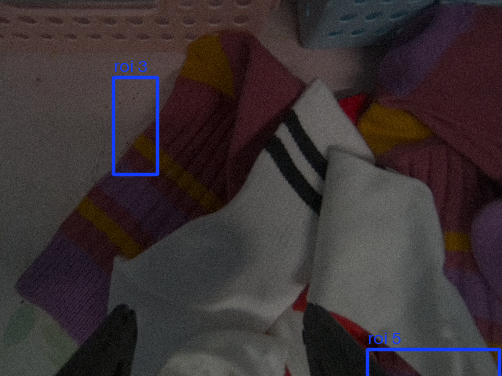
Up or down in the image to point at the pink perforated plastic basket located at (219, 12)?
Up
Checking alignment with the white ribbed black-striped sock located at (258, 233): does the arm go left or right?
Right
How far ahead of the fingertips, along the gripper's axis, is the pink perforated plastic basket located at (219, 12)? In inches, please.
3.5 inches
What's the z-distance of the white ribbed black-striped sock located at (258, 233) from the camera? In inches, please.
5.8 inches
